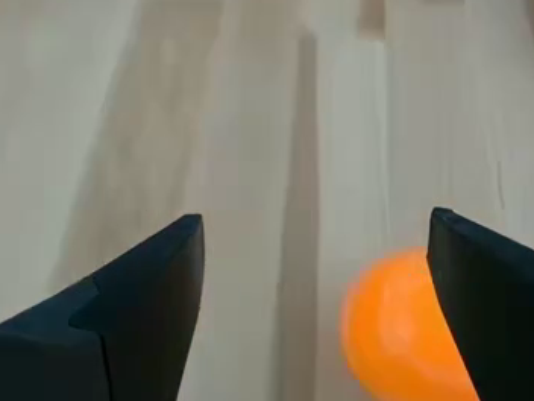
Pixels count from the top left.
If the end effector wanted to touch the ball at column 402, row 328, how should it shift along each of its own axes? (Unit: cm)
2.9 right, then 4.3 down, then 2.0 forward
